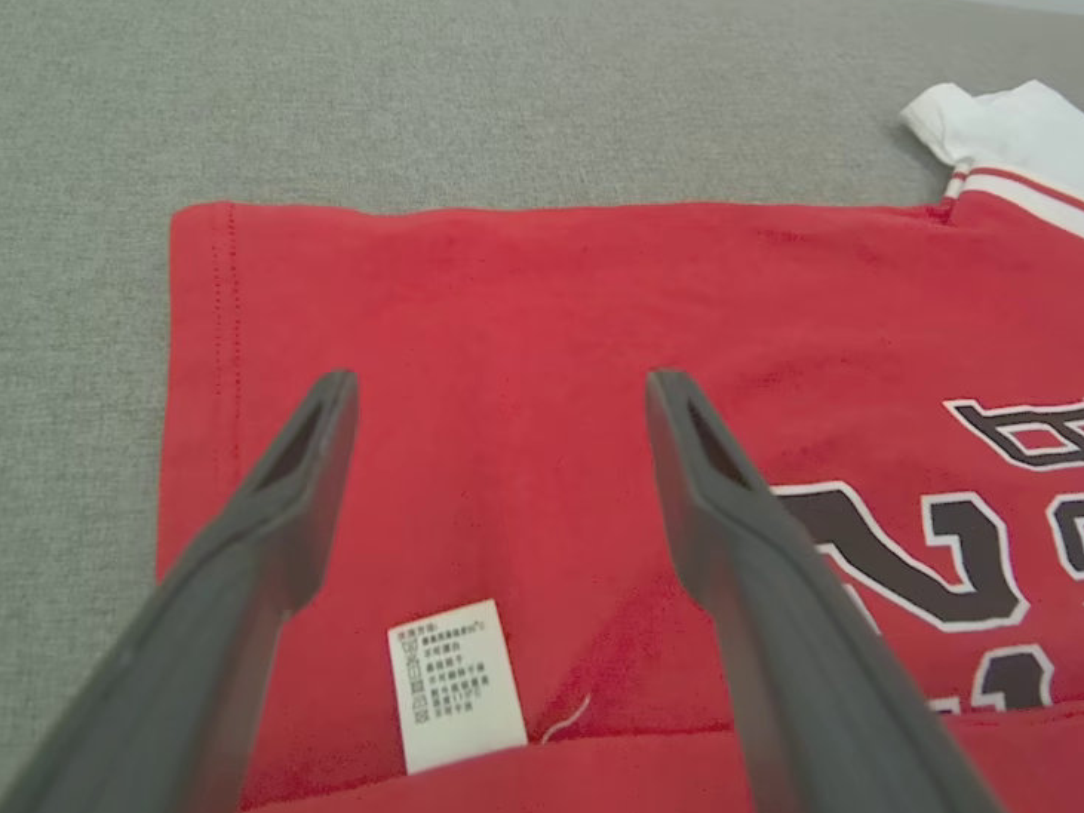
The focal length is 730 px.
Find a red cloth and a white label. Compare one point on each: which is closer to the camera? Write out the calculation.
Red cloth: at (586, 307), depth ≈ 21.8 cm
White label: at (455, 681), depth ≈ 15.8 cm
Comparison: 15.8 < 21.8
Answer: white label
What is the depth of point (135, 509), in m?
0.174
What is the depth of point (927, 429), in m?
0.210
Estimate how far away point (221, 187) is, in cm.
23.2
